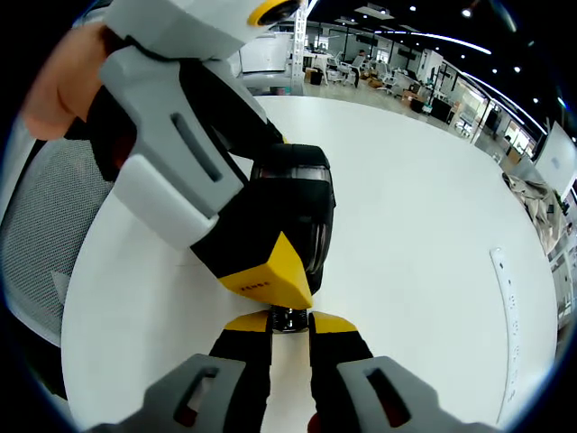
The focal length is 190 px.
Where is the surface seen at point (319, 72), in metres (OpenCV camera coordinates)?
(0.587, -3.227, 3.138)

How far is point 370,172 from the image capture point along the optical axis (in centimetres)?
23.1

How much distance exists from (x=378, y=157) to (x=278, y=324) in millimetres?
261

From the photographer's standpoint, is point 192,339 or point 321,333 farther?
point 192,339

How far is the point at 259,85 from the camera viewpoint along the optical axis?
745mm

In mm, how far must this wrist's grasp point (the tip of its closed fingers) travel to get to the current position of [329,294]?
28

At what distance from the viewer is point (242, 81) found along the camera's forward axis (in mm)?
727

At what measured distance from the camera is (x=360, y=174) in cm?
22.6

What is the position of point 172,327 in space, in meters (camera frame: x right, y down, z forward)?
(-0.093, 0.082, 0.110)

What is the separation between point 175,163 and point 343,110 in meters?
0.434

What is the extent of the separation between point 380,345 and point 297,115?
375mm

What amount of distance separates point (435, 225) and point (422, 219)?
0.023 metres

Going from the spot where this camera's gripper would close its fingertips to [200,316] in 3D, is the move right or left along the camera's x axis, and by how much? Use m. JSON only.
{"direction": "left", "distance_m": 0.073}

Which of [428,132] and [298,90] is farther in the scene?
[298,90]

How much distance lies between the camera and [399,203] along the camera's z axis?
20.2 centimetres

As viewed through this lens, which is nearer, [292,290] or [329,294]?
[292,290]

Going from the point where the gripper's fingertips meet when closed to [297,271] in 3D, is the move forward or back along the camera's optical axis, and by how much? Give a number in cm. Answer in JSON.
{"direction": "back", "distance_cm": 4.6}

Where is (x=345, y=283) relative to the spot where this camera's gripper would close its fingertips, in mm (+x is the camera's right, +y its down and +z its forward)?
(39, -13, 18)

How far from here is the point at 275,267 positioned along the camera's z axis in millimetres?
65

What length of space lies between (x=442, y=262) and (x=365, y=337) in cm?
12.1

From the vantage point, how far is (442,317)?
12.0cm

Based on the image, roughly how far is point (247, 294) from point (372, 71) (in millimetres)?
5747

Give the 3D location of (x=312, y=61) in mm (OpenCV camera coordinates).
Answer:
(434, -3472, 3012)

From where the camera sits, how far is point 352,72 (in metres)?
3.247

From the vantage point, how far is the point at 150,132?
3.5 centimetres

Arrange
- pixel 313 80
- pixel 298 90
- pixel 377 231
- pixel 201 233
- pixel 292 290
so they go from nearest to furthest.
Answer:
pixel 201 233, pixel 292 290, pixel 377 231, pixel 298 90, pixel 313 80

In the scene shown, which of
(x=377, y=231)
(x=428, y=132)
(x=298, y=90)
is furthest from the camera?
(x=298, y=90)
